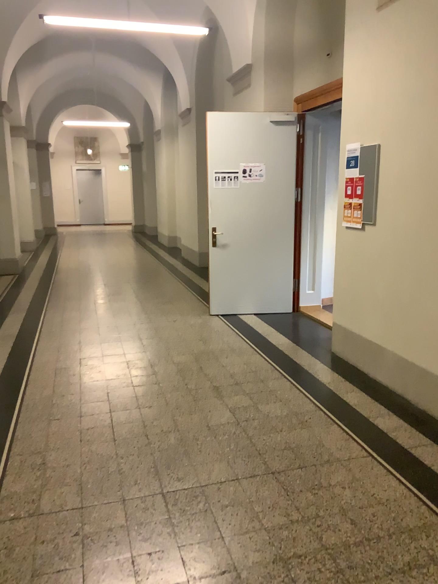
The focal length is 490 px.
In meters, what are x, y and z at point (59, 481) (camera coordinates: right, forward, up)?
(-0.84, 2.57, -1.04)

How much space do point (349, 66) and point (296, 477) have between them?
10.5 ft

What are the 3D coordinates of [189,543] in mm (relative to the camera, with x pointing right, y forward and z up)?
(-126, 2125, -1127)

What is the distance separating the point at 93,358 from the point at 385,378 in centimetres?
252

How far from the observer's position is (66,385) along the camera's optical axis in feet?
12.5

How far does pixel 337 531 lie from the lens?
2.18 meters

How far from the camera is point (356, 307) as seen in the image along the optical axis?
412 centimetres

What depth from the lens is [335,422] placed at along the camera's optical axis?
3207 millimetres

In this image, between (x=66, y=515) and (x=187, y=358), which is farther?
(x=187, y=358)

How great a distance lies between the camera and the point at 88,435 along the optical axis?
3.04 meters

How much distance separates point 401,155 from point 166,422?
245cm

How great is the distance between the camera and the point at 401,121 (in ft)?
11.1

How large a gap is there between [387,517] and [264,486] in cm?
61

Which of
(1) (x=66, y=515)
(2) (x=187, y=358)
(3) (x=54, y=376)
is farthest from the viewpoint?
(2) (x=187, y=358)

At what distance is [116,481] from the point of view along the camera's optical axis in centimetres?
257

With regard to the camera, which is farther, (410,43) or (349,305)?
(349,305)

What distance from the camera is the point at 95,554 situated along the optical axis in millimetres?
2062

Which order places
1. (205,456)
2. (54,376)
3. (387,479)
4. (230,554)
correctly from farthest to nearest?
1. (54,376)
2. (205,456)
3. (387,479)
4. (230,554)

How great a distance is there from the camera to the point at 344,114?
13.2 ft

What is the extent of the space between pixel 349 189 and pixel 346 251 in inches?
20.5

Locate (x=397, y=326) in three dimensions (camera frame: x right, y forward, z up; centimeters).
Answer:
(133, 360, -30)

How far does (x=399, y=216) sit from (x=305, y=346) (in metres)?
1.66
